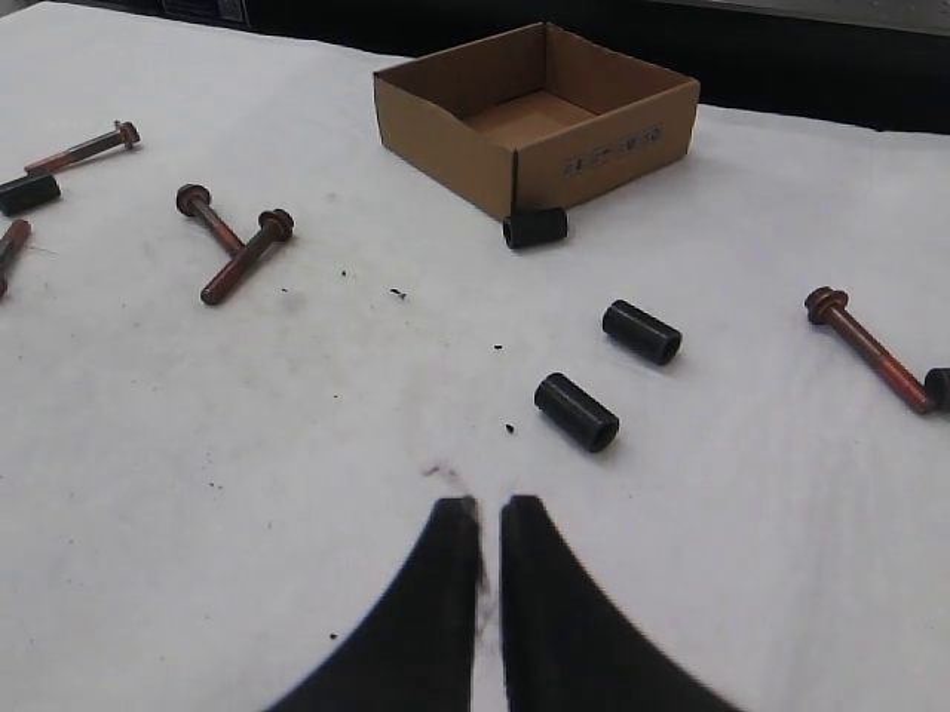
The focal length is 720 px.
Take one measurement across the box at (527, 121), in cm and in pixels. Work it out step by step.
Physical span ≈ 18.3 cm
Opposite edges: (406, 158), (683, 75)
Apparent span = √((683 − 406)² + (158 − 75)²) = 289 px
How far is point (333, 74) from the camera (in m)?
0.55
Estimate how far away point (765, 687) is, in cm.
22.2
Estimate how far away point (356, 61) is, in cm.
56.6
